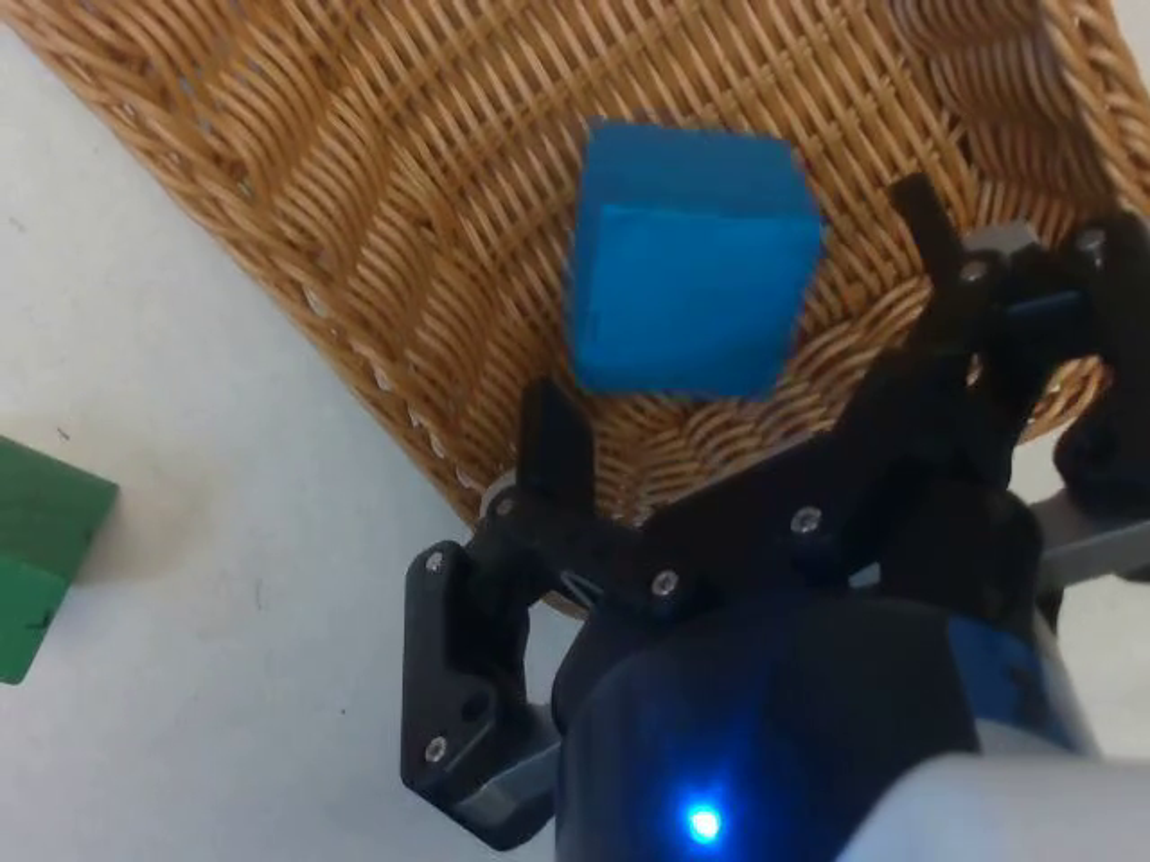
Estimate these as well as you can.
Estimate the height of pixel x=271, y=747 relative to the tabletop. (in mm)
0

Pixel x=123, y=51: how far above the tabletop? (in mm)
57

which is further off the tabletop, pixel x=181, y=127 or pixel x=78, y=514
pixel x=181, y=127

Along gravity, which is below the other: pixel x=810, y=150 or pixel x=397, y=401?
pixel x=810, y=150

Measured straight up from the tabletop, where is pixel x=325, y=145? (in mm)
30

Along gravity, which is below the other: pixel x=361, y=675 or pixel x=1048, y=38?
pixel x=361, y=675

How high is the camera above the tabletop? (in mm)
302

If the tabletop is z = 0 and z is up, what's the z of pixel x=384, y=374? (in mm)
62

